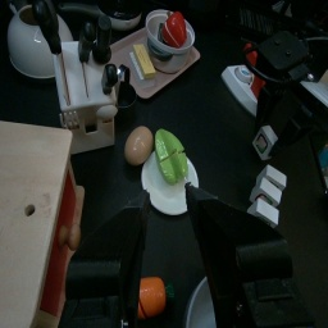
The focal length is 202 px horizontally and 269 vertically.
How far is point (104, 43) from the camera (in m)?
0.273
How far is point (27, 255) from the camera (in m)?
0.182
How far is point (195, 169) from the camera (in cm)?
39.9
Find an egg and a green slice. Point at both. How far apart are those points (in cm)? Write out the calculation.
Egg: at (137, 145), depth ≈ 35.3 cm
Green slice: at (171, 160), depth ≈ 35.6 cm
Gap across the image ≈ 6.2 cm
Depth gap = 35.6 - 35.3 = 0.3 cm
Straight-line distance = √(gap across the image² + depth gap²) = √(6.2² + 0.3²) = 6.2 cm
